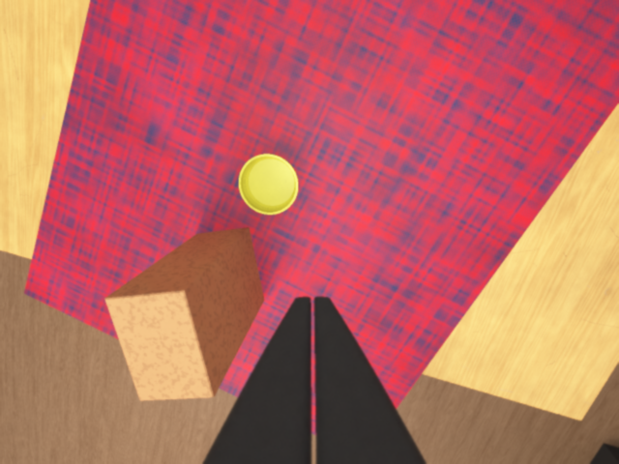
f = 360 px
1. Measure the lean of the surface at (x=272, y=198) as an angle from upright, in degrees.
90 degrees
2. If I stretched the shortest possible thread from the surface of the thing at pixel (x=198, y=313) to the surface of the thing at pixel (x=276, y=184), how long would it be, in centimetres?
2.3 cm
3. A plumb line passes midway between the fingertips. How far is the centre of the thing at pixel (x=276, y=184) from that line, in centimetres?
6.1 cm
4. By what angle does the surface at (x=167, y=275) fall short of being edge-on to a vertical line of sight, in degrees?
0 degrees
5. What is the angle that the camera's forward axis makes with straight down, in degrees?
18 degrees
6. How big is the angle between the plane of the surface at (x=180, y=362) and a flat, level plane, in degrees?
0 degrees
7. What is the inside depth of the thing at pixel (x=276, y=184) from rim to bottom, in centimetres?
1.3 cm
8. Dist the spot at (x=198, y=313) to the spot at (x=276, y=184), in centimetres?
14.0 cm
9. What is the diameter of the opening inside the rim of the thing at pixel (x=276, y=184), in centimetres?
4.9 cm
